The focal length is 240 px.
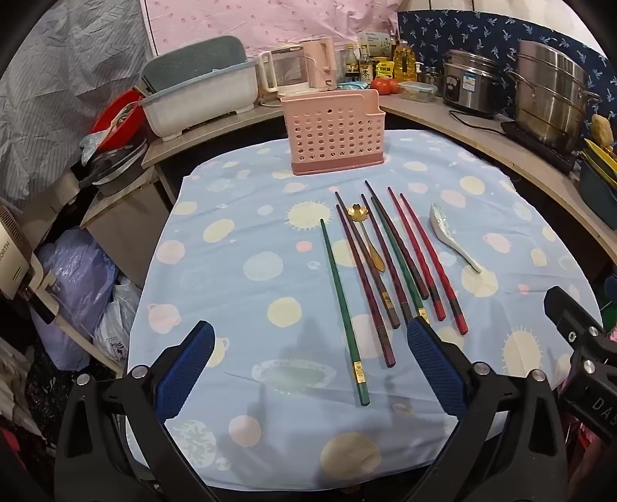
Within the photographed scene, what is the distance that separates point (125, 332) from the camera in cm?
68.8

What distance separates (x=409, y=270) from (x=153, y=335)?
304mm

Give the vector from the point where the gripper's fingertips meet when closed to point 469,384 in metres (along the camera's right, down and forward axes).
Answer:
(0.054, 0.010, -0.074)

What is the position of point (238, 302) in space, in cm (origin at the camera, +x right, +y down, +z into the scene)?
(-7.8, 5.6, 24.8)

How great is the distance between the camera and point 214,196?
41.4cm

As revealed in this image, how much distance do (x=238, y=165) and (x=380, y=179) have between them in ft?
1.040

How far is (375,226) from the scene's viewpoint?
1.005ft

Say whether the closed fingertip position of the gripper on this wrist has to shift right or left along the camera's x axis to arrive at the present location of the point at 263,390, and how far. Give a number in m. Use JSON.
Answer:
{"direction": "left", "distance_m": 0.040}

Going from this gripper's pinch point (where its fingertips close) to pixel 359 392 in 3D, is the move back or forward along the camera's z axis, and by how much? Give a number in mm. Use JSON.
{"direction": "forward", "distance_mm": 39}

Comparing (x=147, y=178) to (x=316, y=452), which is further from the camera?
(x=147, y=178)

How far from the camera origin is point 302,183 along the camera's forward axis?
0.408 m

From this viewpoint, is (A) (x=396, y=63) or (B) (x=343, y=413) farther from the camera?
(A) (x=396, y=63)

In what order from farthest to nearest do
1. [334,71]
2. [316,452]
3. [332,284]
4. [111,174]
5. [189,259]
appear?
1. [334,71]
2. [111,174]
3. [189,259]
4. [332,284]
5. [316,452]

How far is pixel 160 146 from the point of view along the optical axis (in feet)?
1.969

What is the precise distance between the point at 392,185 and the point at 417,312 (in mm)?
239

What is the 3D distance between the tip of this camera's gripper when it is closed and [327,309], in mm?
106

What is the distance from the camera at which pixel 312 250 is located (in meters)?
0.291

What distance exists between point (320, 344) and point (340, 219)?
17.9 centimetres

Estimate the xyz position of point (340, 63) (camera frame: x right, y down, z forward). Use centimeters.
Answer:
(16.3, -96.7, 94.4)

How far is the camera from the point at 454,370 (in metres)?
0.064

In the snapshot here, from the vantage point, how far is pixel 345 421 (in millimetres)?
154

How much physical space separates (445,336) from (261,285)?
202 millimetres

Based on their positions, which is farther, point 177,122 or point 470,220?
point 177,122

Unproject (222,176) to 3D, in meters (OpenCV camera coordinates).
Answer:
(-0.189, -0.162, 0.476)

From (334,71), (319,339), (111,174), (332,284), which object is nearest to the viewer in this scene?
(319,339)

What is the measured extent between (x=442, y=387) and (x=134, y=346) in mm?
292

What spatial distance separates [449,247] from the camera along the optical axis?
267 millimetres
